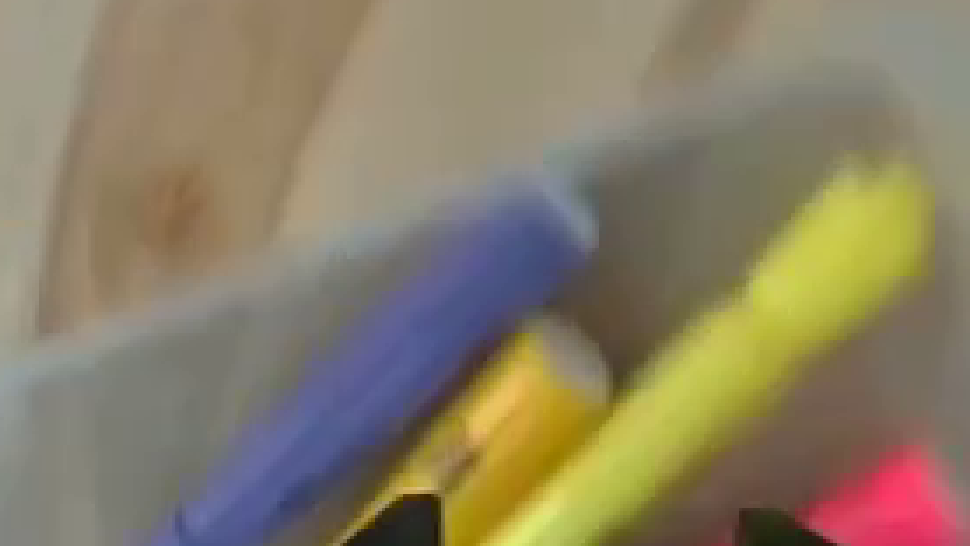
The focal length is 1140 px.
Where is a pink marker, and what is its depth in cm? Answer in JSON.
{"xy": [887, 516], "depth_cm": 18.3}
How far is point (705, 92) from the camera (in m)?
0.18
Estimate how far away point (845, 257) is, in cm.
17.4
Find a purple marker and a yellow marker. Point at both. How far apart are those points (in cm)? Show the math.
Purple marker: at (499, 271), depth ≈ 18.9 cm
Yellow marker: at (530, 404), depth ≈ 18.6 cm
Offset across the image ≈ 2.3 cm
Depth offset = 18.9 − 18.6 = 0.3 cm
Straight-line distance = √(offset across the image² + depth offset²) = √(2.3² + 0.3²) = 2.3 cm
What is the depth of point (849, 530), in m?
0.18
